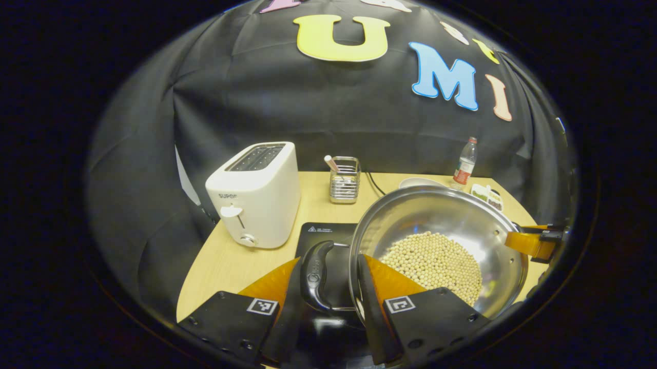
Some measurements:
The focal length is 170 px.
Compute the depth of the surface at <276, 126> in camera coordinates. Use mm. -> 507 millimetres.
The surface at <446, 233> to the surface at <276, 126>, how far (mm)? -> They're about 582 millimetres apart.
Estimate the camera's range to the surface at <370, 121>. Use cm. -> I'd say 51.4 centimetres.
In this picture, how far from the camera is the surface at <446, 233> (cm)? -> Estimated at 22.6 centimetres.
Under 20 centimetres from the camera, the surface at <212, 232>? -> No.
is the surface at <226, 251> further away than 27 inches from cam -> No.
